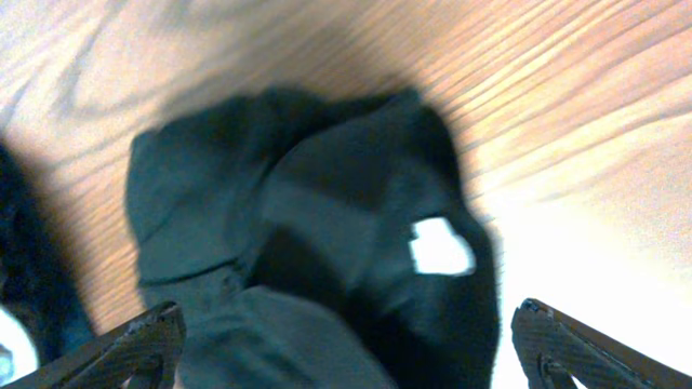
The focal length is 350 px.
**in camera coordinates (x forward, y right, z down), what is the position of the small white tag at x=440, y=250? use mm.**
224, 58, 35

